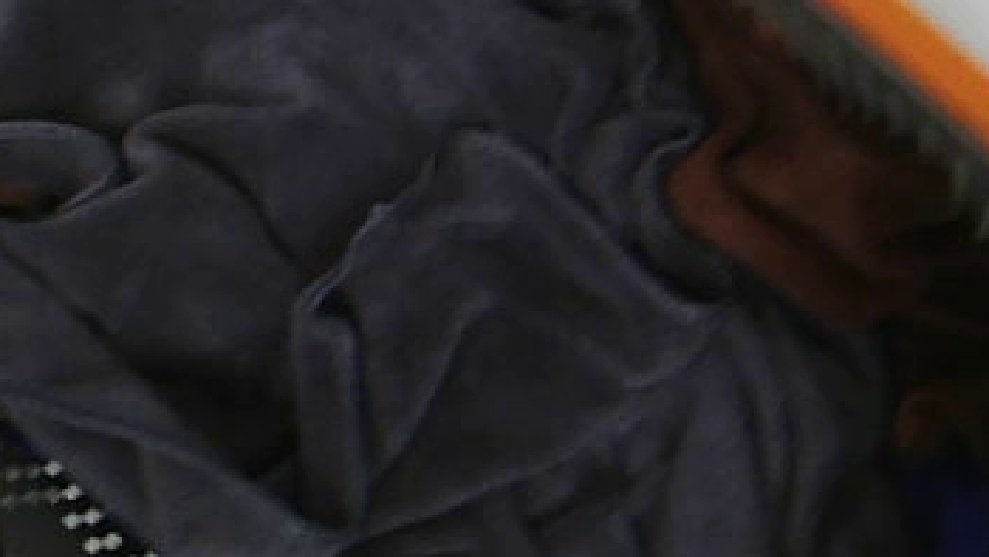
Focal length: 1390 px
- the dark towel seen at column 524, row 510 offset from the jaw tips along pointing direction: 24.7 cm
